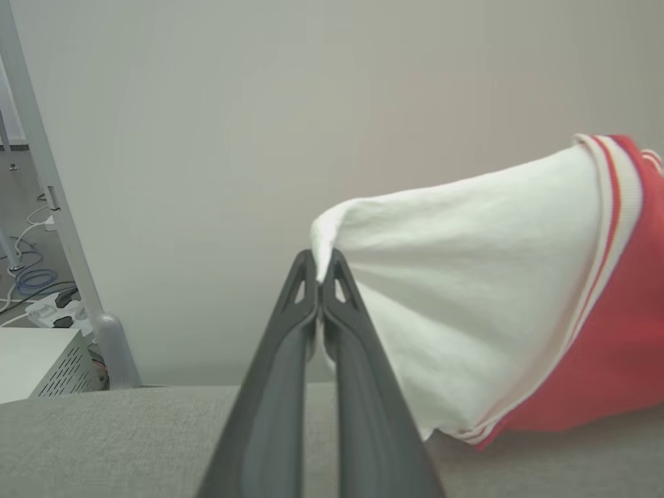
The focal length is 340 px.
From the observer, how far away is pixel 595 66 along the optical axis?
351 millimetres

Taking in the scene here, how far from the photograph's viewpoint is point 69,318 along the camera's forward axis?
76.1 cm

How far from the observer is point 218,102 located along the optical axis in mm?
349

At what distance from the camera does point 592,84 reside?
0.360 m

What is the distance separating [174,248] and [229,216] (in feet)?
0.312

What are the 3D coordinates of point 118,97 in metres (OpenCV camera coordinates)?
(-0.232, -0.166, 0.340)

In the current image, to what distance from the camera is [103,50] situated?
316mm

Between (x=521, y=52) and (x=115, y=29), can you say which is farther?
(x=521, y=52)

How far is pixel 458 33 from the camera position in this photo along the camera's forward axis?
12.96 inches

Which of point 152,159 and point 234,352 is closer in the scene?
point 152,159

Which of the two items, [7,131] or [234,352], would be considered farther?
[7,131]

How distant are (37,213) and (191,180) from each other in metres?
1.479

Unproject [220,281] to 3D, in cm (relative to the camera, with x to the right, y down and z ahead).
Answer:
(-15.7, 4.5, 46.8)

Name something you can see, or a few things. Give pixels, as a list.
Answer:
- desk leg (51, 200)
- garment (556, 290)

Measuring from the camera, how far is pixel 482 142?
386 millimetres

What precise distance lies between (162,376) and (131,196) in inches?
13.05

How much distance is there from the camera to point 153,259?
1.468 ft

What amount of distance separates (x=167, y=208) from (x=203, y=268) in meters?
0.097
